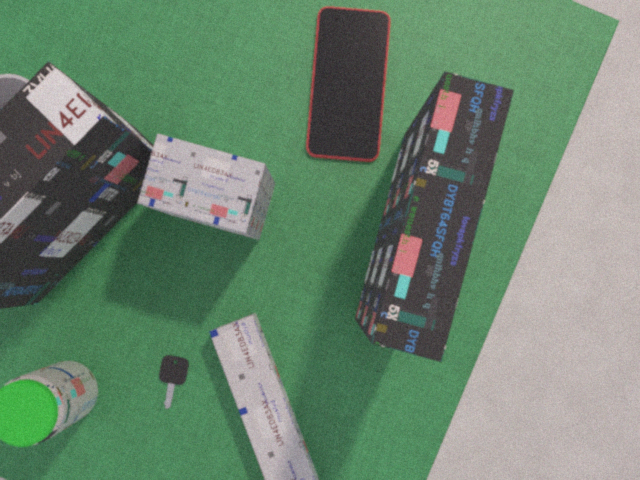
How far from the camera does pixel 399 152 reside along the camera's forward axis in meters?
0.872

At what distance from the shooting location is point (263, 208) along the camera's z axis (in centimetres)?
81.0

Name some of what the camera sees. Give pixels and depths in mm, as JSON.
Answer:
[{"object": "jar", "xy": [45, 402], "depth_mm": 724}, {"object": "key", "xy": [173, 374], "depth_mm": 861}]

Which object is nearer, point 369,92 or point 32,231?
point 32,231

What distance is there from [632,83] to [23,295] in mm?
1194

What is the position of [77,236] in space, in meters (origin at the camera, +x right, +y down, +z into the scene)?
(-0.221, -0.003, 0.783)

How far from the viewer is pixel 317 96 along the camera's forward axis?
865 mm

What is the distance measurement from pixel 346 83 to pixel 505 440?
91.0 centimetres

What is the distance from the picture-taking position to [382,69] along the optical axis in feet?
2.842

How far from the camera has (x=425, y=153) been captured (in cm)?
59.1

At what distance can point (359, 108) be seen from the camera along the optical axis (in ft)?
2.838

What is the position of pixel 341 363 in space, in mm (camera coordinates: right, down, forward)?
(22, 124, 865)

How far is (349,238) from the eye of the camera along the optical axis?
0.869 metres

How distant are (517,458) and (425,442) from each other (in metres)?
0.753

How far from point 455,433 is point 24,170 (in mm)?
1132

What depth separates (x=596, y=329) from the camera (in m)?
1.555

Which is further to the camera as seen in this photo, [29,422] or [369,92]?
[369,92]
